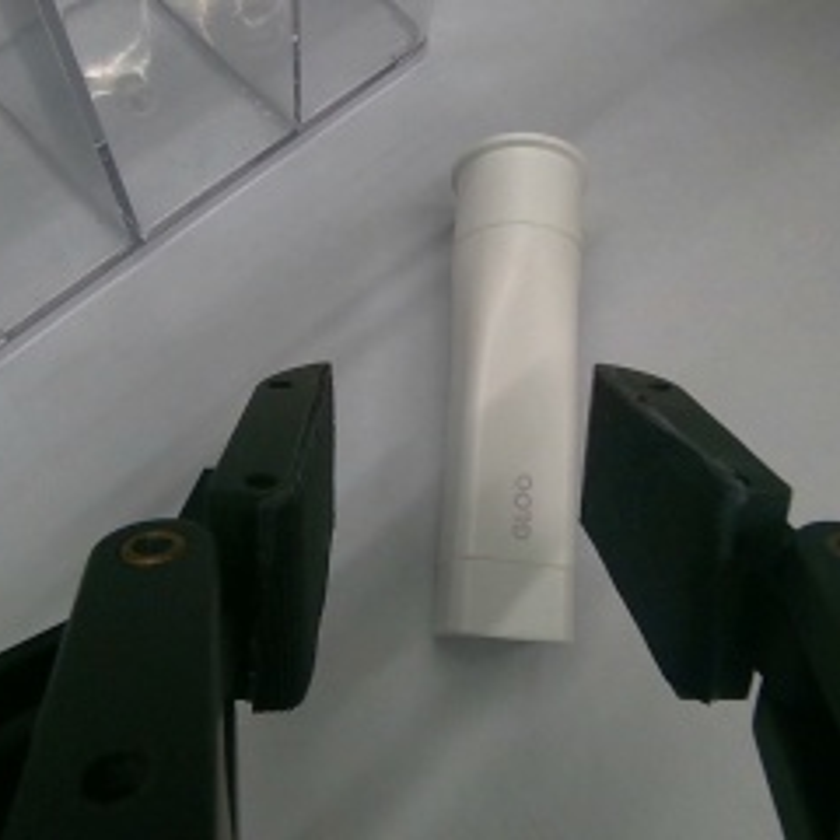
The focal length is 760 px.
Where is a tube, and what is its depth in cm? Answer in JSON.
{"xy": [505, 575], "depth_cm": 12.6}
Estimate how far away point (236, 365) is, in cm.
14.4
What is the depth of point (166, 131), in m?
0.16
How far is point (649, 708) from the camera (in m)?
0.13
